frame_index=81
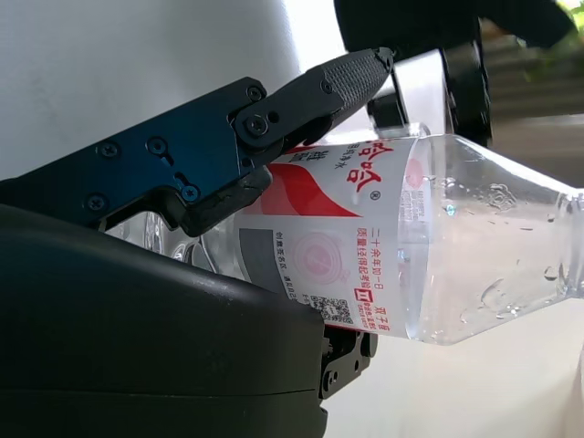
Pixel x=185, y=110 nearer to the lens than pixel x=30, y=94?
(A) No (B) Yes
(B) Yes
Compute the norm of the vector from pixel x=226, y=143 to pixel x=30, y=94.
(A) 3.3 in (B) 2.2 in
(A) 3.3 in
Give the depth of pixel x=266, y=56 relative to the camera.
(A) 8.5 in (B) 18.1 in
(A) 8.5 in
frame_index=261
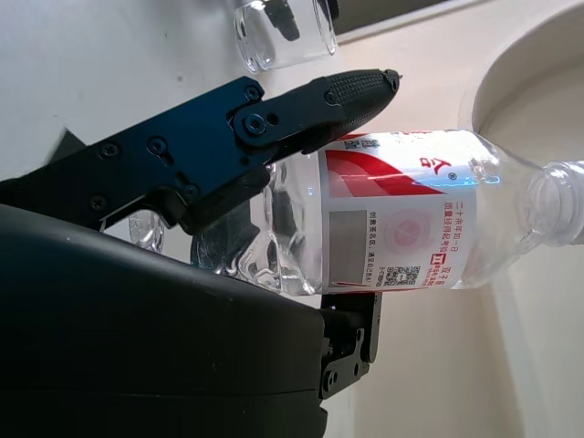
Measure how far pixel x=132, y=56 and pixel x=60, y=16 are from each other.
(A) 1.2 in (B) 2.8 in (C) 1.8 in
(C) 1.8 in
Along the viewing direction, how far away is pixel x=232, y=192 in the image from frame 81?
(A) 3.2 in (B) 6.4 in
(A) 3.2 in
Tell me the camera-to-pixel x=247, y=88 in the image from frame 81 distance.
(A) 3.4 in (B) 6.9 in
(A) 3.4 in
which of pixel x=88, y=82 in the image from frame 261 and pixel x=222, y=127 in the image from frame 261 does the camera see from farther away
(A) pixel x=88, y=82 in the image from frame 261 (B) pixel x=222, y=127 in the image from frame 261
(A) pixel x=88, y=82 in the image from frame 261
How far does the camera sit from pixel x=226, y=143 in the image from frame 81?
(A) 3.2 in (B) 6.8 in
(A) 3.2 in
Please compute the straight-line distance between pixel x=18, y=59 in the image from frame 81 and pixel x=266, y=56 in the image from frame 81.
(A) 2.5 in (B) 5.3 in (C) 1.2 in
(B) 5.3 in
